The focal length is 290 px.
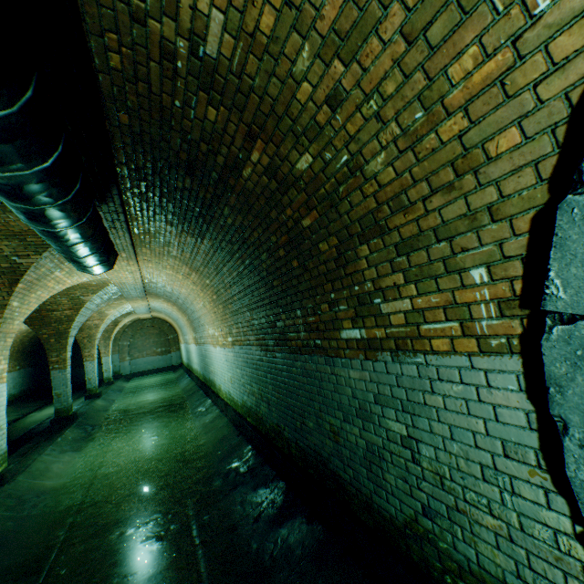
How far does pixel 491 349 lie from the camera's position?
1.54 meters

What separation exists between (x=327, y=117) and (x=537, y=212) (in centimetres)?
131

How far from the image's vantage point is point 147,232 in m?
5.53

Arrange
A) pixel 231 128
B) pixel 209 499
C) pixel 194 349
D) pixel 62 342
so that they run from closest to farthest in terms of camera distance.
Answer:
pixel 231 128 → pixel 209 499 → pixel 62 342 → pixel 194 349

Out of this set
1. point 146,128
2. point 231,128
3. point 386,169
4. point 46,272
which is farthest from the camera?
point 46,272

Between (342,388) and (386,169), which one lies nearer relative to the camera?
(386,169)

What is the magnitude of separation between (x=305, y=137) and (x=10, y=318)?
23.7 ft

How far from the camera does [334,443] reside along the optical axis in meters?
3.16

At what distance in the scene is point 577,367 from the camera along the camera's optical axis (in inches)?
39.9

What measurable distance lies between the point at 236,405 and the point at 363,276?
6137 mm

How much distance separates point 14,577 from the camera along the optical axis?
3.57 meters

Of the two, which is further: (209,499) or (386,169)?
(209,499)

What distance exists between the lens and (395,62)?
1446 millimetres

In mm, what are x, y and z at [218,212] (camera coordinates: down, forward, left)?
(-1051, 3844, 967)

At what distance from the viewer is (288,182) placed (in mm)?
2574

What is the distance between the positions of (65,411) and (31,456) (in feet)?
11.2

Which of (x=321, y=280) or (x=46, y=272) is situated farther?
(x=46, y=272)

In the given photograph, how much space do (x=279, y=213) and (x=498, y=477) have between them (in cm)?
261

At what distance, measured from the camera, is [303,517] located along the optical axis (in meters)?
3.41

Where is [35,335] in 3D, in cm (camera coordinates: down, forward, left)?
(279, 1881, 1655)

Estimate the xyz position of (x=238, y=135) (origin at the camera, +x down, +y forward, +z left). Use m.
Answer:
(-1.34, 2.51, 0.46)

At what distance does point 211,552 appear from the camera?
349 centimetres

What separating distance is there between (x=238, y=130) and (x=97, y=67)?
3.69ft
